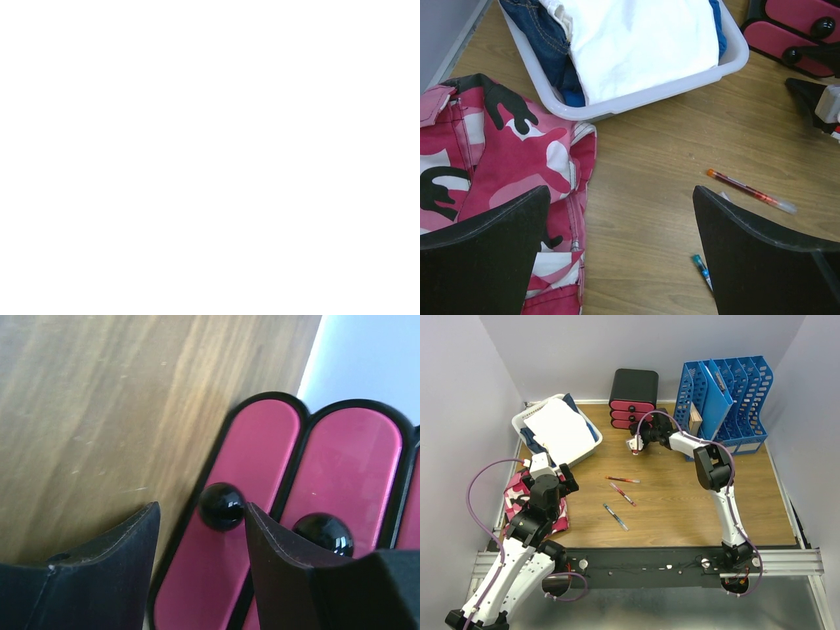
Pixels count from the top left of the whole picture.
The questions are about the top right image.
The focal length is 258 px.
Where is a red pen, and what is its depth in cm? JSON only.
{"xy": [751, 191], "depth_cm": 37.4}
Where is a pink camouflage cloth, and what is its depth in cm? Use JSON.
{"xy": [499, 151], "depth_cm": 26.5}
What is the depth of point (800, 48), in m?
0.412
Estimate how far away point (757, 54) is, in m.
0.470
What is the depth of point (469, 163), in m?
0.287
